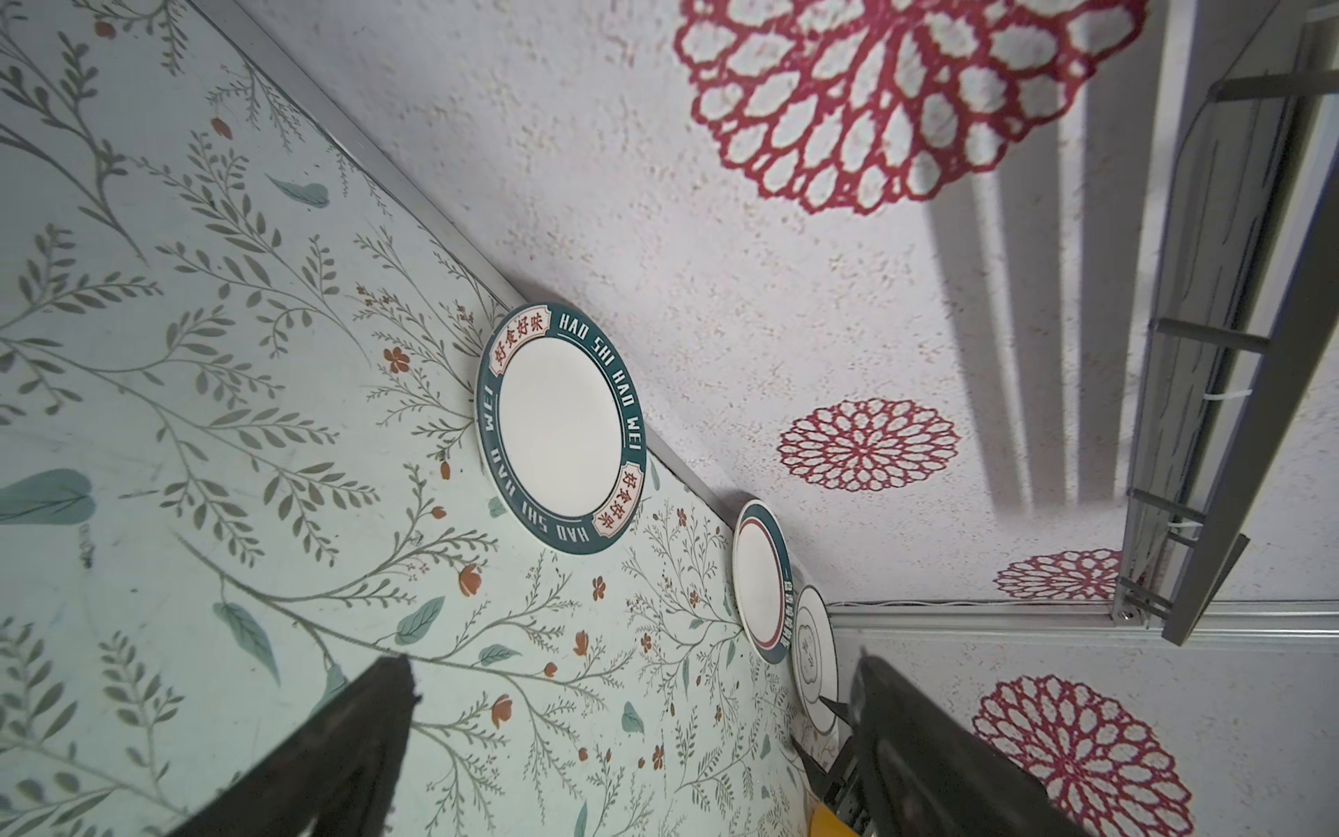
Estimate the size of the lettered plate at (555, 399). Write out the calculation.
Physical size ≈ 17.5 cm
Edge pixels: (546, 303), (574, 553)
Size in pixels = √((574 − 546)² + (553 − 303)²) = 252 px
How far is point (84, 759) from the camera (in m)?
0.153
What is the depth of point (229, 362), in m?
0.208
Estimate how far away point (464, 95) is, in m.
0.281
